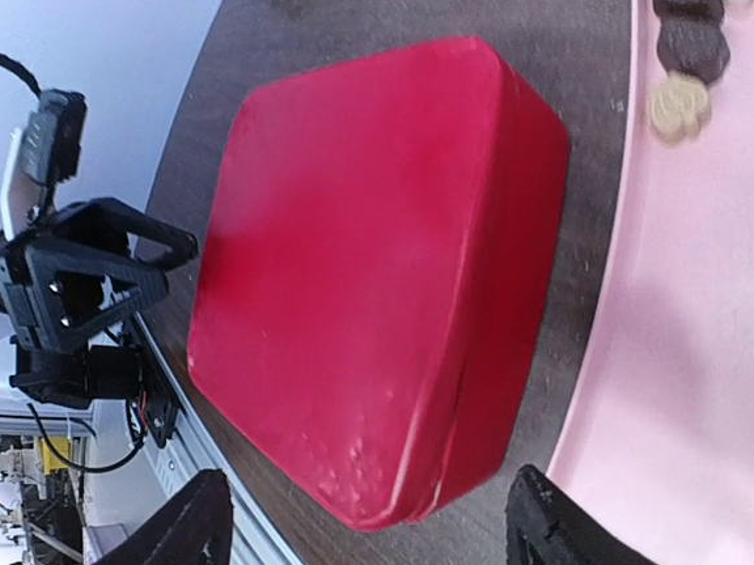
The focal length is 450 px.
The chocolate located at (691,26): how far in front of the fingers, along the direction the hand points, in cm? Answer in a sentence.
In the pointing direction, the distance still to close between the jaws and the chocolate located at (691,26) is 8.7 centimetres.

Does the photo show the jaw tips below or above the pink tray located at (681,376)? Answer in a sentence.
The jaw tips appear below the pink tray located at (681,376) in the photo.

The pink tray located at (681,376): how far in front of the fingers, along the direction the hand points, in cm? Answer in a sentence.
In the pointing direction, the distance still to close between the jaws and the pink tray located at (681,376) is 3.9 centimetres.

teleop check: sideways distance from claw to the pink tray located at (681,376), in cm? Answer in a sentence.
The off-center distance of the pink tray located at (681,376) from the gripper centerline is 11.7 centimetres to the right.

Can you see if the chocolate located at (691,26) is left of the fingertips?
no

